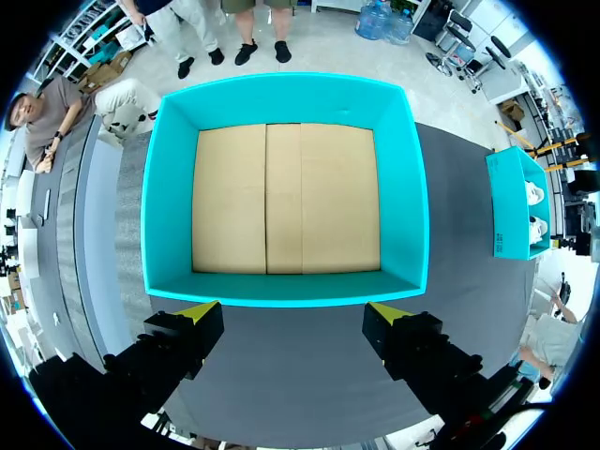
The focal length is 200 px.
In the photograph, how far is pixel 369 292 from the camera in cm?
22.4

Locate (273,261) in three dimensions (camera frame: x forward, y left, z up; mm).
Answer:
(339, 41, -55)

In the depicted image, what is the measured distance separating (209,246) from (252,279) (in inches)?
4.31

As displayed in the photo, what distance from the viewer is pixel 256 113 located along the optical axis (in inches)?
11.94

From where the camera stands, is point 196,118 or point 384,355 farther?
point 196,118

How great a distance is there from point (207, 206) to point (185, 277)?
0.442 ft

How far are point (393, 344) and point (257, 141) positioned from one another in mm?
362

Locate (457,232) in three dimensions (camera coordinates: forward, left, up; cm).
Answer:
(35.2, -37.4, -0.6)

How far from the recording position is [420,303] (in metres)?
0.349

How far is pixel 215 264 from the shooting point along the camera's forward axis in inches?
13.18

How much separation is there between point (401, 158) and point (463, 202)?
0.893ft

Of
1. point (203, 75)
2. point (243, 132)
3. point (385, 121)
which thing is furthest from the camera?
point (203, 75)

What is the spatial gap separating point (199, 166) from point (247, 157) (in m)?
0.100

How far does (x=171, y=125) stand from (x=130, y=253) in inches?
12.27

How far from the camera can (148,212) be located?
20.9 centimetres

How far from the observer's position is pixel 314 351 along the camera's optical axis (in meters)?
0.344

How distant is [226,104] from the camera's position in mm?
262

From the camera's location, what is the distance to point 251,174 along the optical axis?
1.106ft

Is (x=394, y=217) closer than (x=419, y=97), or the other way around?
(x=394, y=217)

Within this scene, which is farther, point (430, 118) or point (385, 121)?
point (430, 118)

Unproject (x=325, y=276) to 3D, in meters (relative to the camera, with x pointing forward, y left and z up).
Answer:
(0.325, -0.048, -0.078)

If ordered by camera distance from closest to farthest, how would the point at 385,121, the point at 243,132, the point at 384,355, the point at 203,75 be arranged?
1. the point at 384,355
2. the point at 385,121
3. the point at 243,132
4. the point at 203,75

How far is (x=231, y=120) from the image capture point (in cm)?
31.6
